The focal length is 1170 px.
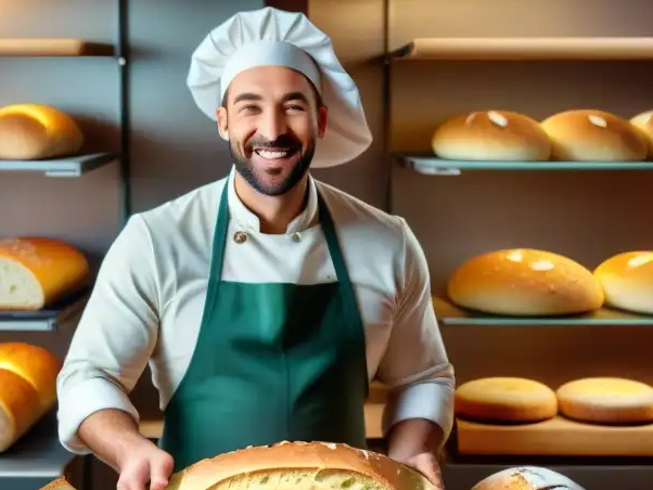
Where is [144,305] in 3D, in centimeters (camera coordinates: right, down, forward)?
(-31, 10, 201)

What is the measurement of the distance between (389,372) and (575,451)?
3.52 ft

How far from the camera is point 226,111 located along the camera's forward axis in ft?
6.61

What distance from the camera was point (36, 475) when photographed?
2.86 metres

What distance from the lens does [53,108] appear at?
3.16 metres

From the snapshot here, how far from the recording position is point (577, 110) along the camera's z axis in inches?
129

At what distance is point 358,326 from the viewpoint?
2045mm

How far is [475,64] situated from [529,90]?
0.17 metres

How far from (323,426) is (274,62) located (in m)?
0.63

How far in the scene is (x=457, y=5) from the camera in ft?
10.9

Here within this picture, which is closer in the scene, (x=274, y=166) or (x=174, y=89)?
(x=274, y=166)

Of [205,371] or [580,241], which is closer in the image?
[205,371]

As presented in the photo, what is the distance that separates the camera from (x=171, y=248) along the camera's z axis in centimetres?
205

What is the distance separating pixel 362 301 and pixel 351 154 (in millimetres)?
340

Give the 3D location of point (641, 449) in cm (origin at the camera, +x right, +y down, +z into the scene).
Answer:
(81, 53, 300)

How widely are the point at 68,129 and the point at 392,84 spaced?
35.6 inches

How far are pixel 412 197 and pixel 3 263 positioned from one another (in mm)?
1156

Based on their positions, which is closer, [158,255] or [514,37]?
[158,255]

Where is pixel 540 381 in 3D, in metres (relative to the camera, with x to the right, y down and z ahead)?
(0.63, 0.40, 3.41)

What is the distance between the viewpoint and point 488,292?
3.04 metres

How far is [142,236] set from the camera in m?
2.05
